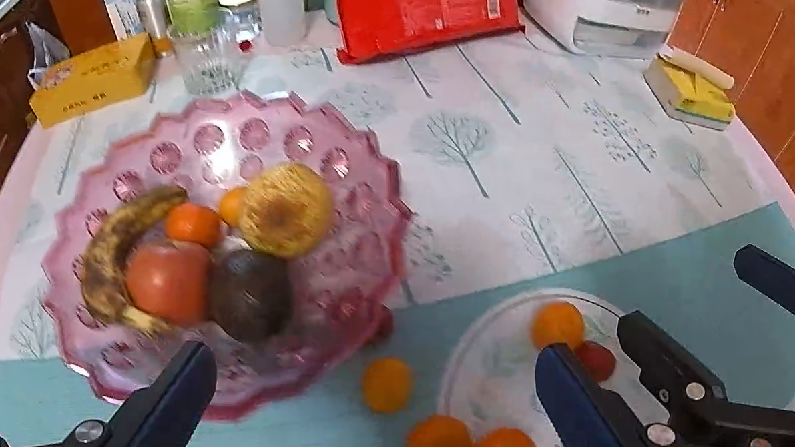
Of the pink scalloped fruit bowl and the smaller orange at (189, 222), nearest the camera position is the smaller orange.
The dark avocado is at a depth of 0.25 metres.
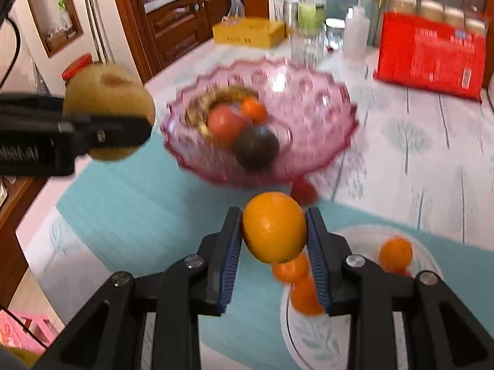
Of the dark avocado and the yellow apple, nearest the camera position is the yellow apple.
The plate at (311, 111) is at a depth of 0.40 metres.
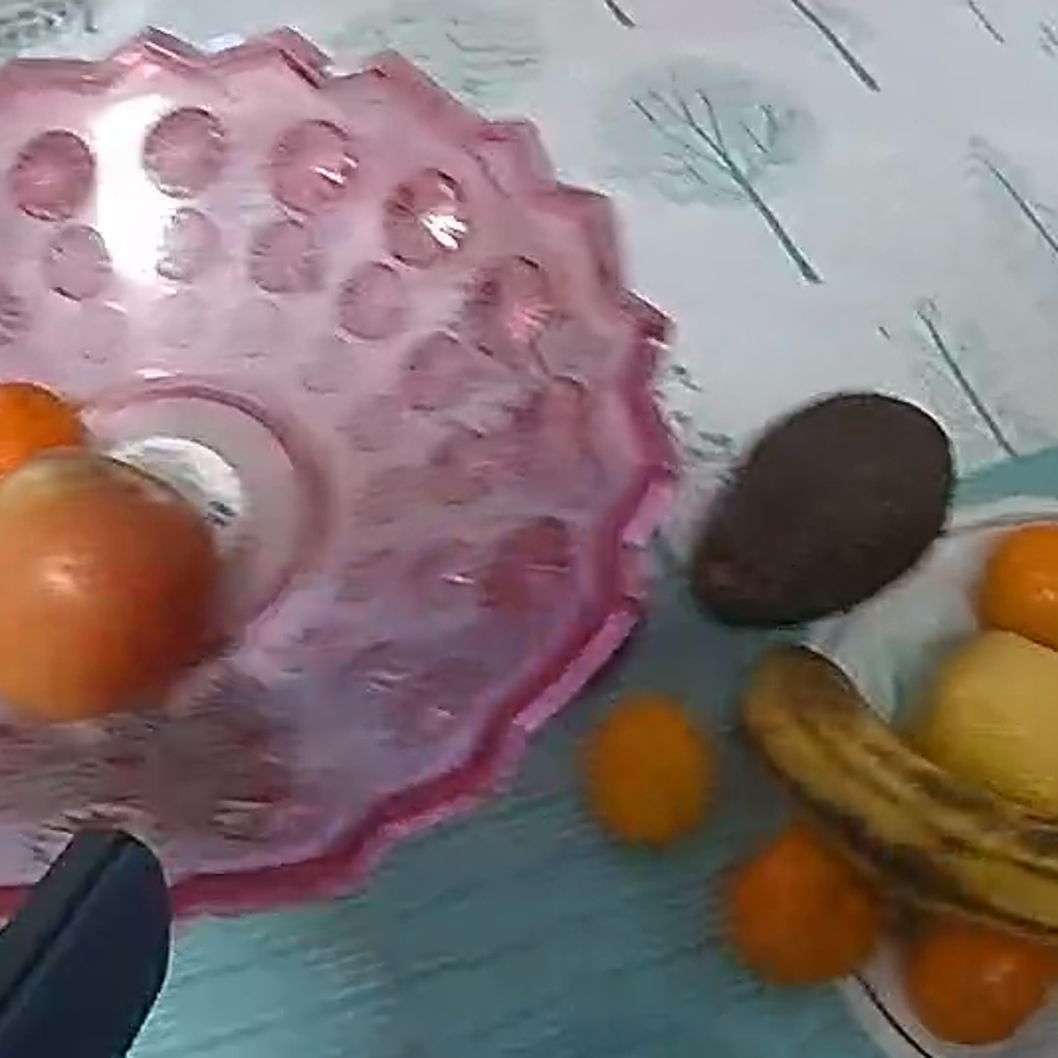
The avocado is at a depth of 0.32 metres.
